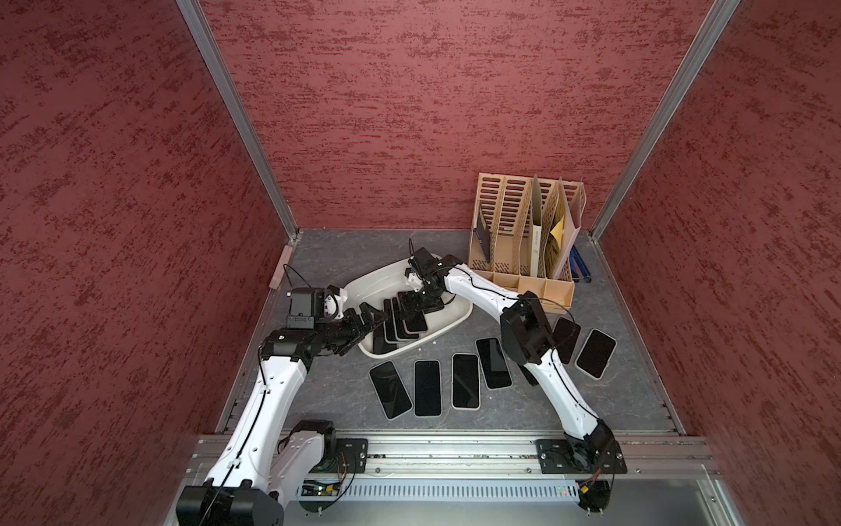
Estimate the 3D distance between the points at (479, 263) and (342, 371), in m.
0.574
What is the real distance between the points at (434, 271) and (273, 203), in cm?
72.0
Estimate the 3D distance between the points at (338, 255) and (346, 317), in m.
0.515
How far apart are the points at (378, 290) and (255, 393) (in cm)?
58.8
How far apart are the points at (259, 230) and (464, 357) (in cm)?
77.7
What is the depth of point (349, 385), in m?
0.865
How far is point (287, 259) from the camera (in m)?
1.127
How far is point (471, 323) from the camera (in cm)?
98.9
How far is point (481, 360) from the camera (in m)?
0.899
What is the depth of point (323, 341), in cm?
63.2
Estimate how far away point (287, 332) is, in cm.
55.8
